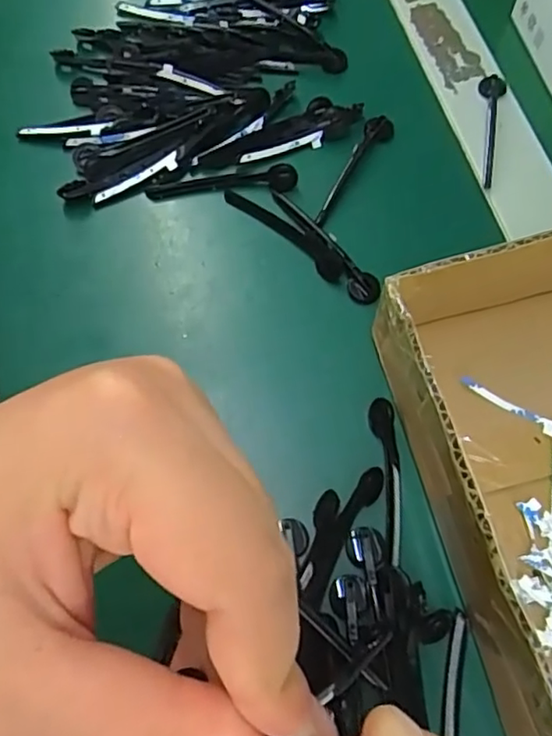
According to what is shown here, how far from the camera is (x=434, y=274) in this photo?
0.224 meters

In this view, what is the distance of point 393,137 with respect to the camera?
30.8 centimetres

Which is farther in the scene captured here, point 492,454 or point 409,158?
point 409,158

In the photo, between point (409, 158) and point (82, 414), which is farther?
point (409, 158)

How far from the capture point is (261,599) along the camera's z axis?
4.19 inches

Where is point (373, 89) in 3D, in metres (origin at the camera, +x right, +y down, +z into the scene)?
(0.053, -0.152, 0.321)

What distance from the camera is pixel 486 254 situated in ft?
0.726

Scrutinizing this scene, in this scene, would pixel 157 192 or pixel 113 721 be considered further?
pixel 157 192

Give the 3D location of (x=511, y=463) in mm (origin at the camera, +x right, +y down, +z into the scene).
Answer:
(94, 38, 241)

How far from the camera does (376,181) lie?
29.7cm

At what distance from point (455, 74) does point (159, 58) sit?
0.160m

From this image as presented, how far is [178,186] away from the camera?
299 millimetres

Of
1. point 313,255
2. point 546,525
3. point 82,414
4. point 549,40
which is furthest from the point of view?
point 549,40

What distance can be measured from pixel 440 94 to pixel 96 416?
0.951 ft

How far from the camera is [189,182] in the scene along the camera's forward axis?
0.298 metres

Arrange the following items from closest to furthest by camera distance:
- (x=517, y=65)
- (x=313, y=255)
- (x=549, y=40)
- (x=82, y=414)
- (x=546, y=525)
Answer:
(x=82, y=414) < (x=546, y=525) < (x=313, y=255) < (x=549, y=40) < (x=517, y=65)

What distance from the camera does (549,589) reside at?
0.222 metres

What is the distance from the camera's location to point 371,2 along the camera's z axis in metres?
0.345

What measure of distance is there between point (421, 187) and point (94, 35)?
0.200 m

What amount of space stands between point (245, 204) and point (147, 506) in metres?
0.215

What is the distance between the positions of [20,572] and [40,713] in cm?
2.4

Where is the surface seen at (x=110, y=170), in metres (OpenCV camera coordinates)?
(-0.082, -0.098, 0.296)

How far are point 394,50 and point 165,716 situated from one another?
0.339 metres
